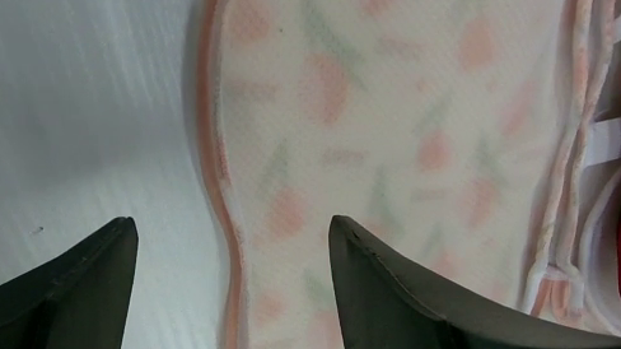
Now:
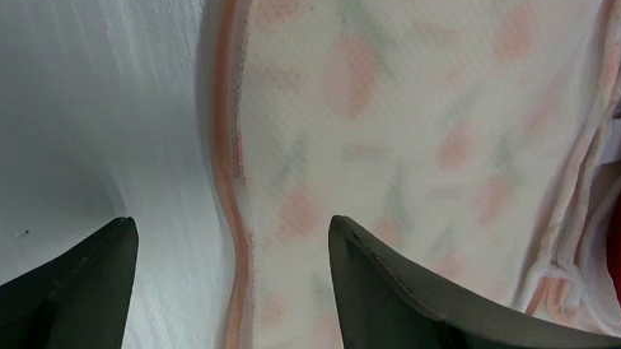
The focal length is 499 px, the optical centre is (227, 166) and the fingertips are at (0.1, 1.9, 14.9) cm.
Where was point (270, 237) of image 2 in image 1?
[260, 236]
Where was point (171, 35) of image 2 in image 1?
[158, 57]
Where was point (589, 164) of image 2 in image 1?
[576, 166]
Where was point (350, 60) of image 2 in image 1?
[322, 74]
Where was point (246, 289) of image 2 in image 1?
[240, 285]
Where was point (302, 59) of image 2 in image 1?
[276, 74]
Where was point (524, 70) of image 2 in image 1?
[491, 77]
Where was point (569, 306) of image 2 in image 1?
[574, 308]
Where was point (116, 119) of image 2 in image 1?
[114, 129]
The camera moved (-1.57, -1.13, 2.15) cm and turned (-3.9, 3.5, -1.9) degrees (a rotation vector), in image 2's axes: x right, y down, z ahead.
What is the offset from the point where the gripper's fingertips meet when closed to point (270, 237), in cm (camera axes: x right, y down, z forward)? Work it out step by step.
Match in image 1: (260, 236)
Lens distortion: small
Without the rotation = (260, 236) rotated by (3.9, -3.5, 1.9) degrees = (228, 202)
Parallax in x = 228 - 270 = -42 px
Pixels from centre = 228 - 227 = 1 px
Depth = (focal length * move right - pixels from centre * move ahead) / parallax = (499 * (-1.57) - 1 * 2.15) / (-42) = (-783.43 - 2.15) / (-42) = -785.58 / (-42) = 18.7 cm
Right of the camera = (x - centre x) * depth / focal length = (270 - 227) * 18.7 / 499 = 1.6 cm
Down from the camera = (y - centre y) * depth / focal length = (237 - 166) * 18.7 / 499 = 2.7 cm
Offset = (right, down, depth) - fingertips = (1.6, 2.7, 18.7) - (0.1, 1.9, 14.9) = (1.5, 0.8, 3.8) cm
If I closed now, would that point be between the fingertips? no
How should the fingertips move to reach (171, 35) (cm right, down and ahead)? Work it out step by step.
Match in image 1: (158, 57)
Lens distortion: small
Without the rotation = (158, 57) rotated by (3.9, -3.5, 1.9) degrees = (129, 17)
Parallax in x = 129 - 171 = -42 px
Pixels from centre = 129 - 227 = -98 px
Depth = (focal length * move right - pixels from centre * move ahead) / parallax = (499 * (-1.57) - (-98) * 2.15) / (-42) = (-783.43 - (-210.7)) / (-42) = -572.73 / (-42) = 13.6 cm
Right of the camera = (x - centre x) * depth / focal length = (171 - 227) * 13.6 / 499 = -1.5 cm
Down from the camera = (y - centre y) * depth / focal length = (35 - 166) * 13.6 / 499 = -3.6 cm
Offset = (right, down, depth) - fingertips = (-1.5, -3.6, 13.6) - (0.1, 1.9, 14.9) = (-1.6, -5.5, -1.3) cm
If I closed now, would that point be between the fingertips? no
